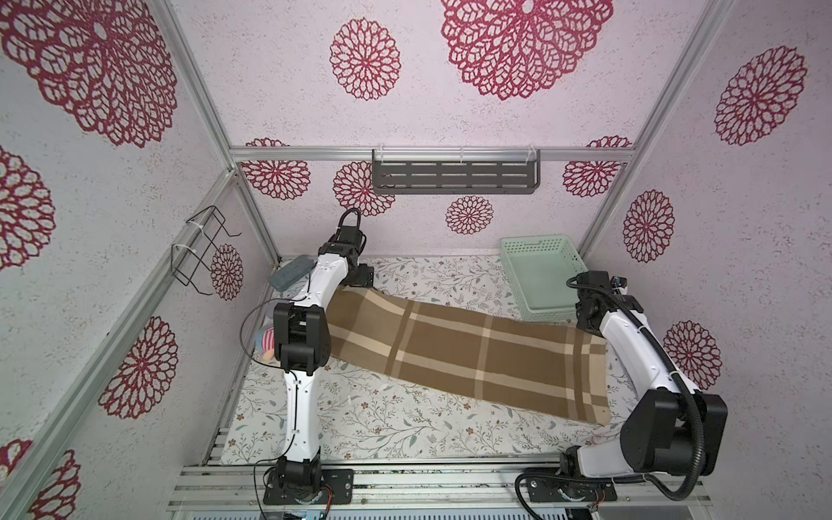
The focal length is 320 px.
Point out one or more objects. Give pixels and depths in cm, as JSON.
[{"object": "grey blue eraser block", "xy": [287, 275], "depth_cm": 114.7}]
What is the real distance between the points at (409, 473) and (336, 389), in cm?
29.4
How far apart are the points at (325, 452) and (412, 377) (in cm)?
29.5
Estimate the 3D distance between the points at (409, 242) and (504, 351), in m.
0.535
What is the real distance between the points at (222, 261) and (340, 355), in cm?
44.4
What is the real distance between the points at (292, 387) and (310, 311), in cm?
15.8
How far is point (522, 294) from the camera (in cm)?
103.1
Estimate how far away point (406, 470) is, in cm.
78.5
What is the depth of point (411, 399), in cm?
89.5
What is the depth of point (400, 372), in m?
0.939
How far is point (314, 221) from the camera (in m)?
1.148
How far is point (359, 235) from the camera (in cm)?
86.7
